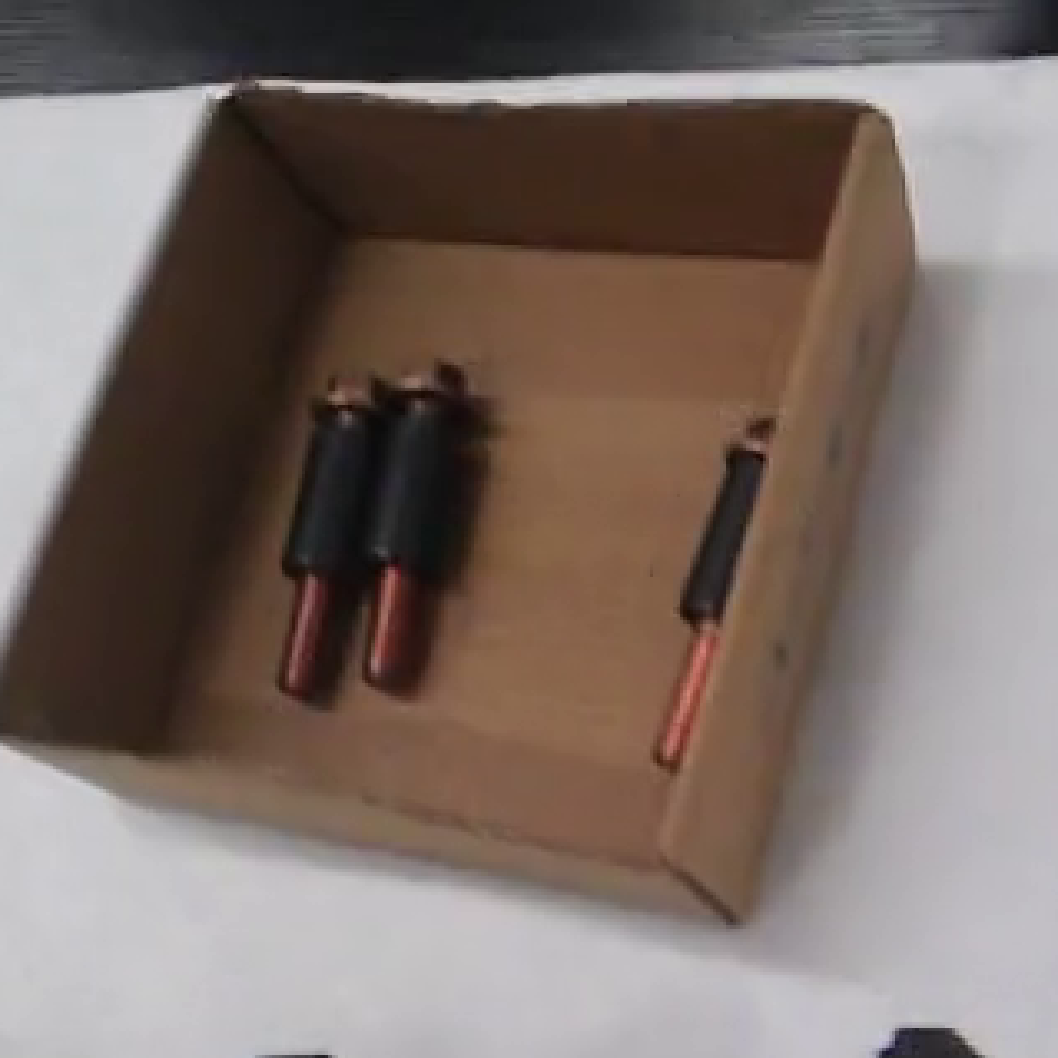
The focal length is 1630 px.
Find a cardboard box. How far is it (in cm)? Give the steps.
Pixel: (645, 273)
Edges: (358, 839), (541, 108)
Apparent size = √((541 − 358)² + (839 − 108)²) = 754 px
Physical size ≈ 15.7 cm
Depth = focal length × physical size ÷ apparent size = 1630 × 15.7 ÷ 754 = 33.9 cm
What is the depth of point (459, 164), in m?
0.36
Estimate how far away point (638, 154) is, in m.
0.34
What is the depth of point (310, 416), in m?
0.37
